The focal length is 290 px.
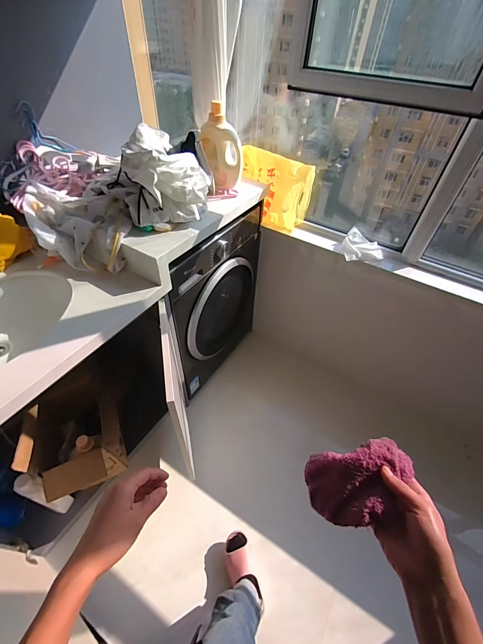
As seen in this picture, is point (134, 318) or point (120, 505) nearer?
point (120, 505)

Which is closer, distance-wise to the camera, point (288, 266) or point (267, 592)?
point (267, 592)

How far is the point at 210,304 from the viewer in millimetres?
1218

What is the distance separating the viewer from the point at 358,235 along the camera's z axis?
4.074ft

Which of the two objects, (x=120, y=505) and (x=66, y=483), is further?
(x=66, y=483)

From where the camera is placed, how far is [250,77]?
49.23 inches

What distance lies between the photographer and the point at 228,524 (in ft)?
3.751

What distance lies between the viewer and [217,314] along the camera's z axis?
129.9cm

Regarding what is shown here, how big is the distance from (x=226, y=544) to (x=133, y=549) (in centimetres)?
34.3

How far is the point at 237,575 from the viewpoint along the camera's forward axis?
100.1 cm

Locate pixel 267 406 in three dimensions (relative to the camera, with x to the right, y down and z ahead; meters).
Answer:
(0.194, 0.640, 2.173)

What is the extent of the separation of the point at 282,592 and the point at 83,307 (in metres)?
1.197

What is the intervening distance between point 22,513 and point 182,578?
2.010ft

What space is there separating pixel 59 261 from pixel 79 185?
0.300 m

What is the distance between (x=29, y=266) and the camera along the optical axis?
913 millimetres

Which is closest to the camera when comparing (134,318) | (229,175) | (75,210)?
(134,318)

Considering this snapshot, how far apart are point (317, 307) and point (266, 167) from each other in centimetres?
115.4

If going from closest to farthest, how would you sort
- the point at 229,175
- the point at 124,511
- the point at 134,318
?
the point at 124,511, the point at 134,318, the point at 229,175

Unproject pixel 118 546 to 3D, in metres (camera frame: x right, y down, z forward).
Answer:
(-0.140, 0.254, 0.326)

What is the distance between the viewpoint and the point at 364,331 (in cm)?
191.1

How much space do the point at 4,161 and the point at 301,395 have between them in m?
2.107

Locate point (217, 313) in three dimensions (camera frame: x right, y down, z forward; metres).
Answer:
(-0.108, -0.039, 1.300)

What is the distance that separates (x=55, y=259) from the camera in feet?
3.054
